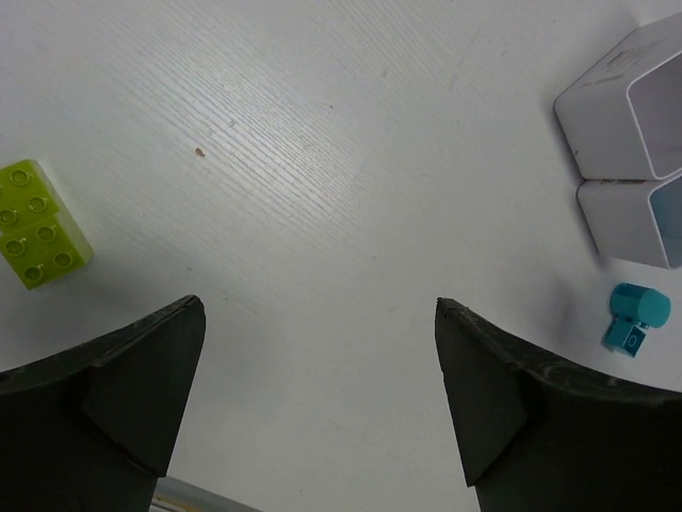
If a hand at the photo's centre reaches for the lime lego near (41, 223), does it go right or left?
left
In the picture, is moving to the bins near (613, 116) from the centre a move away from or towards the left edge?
away from
